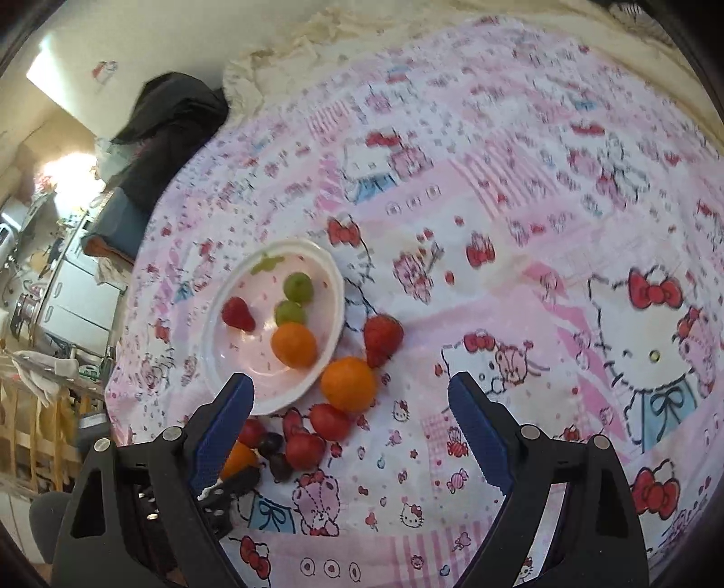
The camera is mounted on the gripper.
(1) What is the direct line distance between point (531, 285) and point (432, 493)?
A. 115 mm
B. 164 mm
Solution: B. 164 mm
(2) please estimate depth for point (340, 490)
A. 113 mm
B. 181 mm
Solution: B. 181 mm
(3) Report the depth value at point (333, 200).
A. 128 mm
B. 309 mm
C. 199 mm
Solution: B. 309 mm
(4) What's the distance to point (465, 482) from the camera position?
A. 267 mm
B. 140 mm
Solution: B. 140 mm
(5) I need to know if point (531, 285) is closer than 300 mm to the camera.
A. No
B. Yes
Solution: B. Yes
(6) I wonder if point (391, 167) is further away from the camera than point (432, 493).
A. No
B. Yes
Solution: B. Yes
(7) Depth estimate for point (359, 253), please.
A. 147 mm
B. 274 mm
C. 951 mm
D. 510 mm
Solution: B. 274 mm
